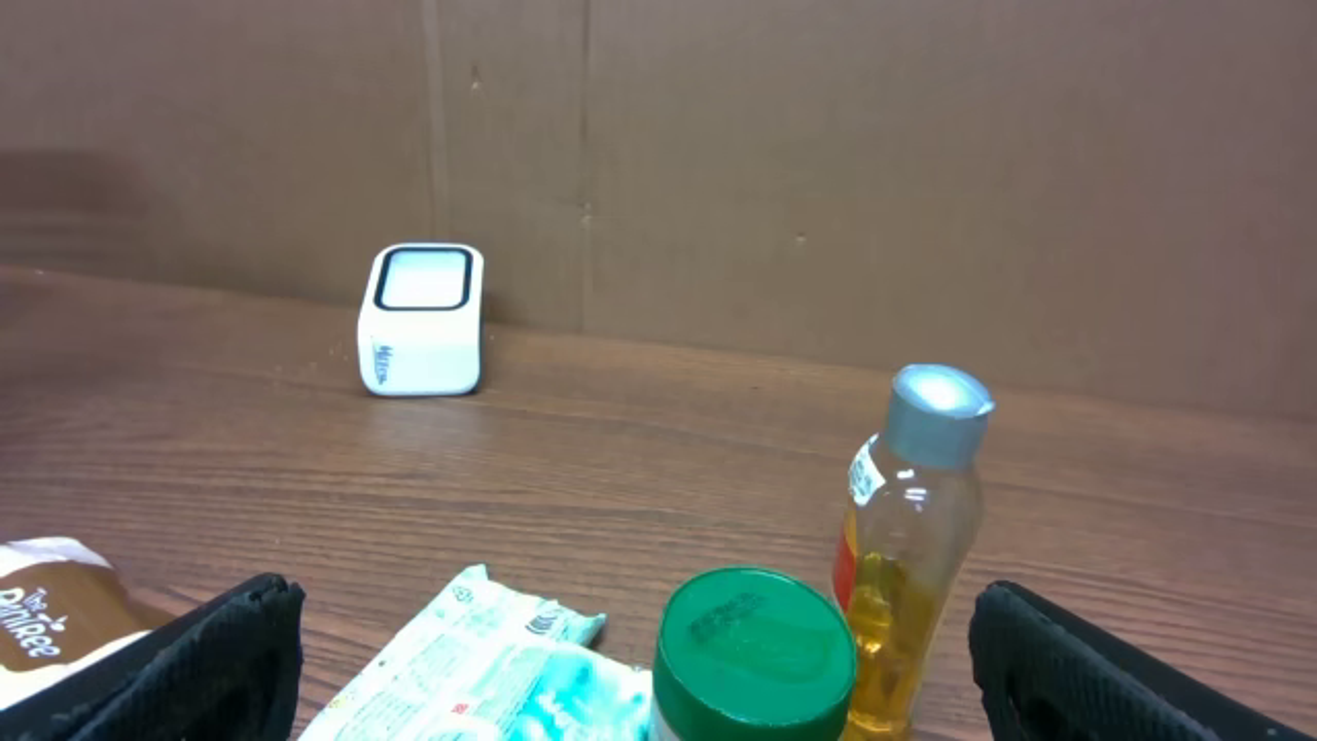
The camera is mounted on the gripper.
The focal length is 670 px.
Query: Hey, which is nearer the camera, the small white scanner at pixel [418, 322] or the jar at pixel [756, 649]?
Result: the jar
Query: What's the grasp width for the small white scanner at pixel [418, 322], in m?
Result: about 0.089 m
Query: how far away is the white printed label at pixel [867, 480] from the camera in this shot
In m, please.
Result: about 0.229 m
